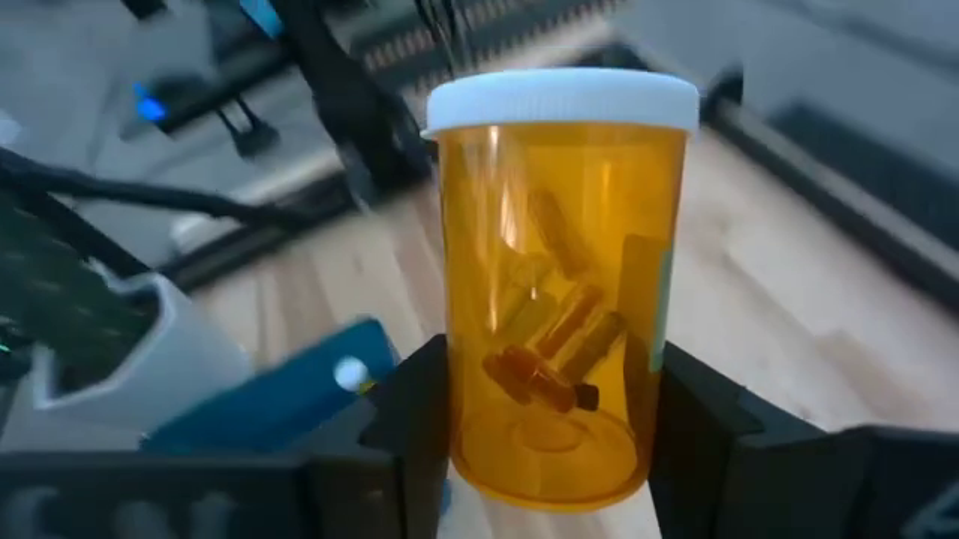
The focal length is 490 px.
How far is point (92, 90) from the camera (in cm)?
324.3
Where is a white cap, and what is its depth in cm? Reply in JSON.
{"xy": [564, 95], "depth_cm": 7.0}
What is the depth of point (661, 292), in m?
0.08
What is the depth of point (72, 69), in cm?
355.1
